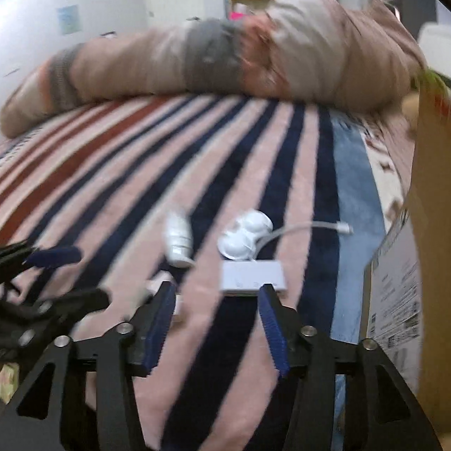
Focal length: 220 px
quick one: does the flat white rectangular plastic adapter near 252,277 move right or left to get to the small white plastic bottle near 179,240? Answer in JSON.
Answer:
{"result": "left"}
I need to know whether the small white plastic bottle near 179,240 is too wide for fingers that open to 2 inches. Is it? Answer in JSON.
Answer:
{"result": false}
